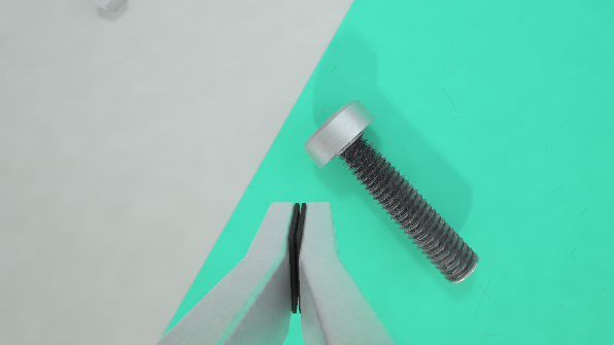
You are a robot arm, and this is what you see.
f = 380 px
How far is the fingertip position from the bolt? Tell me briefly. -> Around 0.077 m, I'd say.
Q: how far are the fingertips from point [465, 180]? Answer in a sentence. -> The gap is 0.120 m.
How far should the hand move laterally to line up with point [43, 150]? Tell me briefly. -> Around 0.168 m to the left.
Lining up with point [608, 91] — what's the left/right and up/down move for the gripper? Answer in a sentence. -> Move 0.152 m to the right and 0.028 m up.
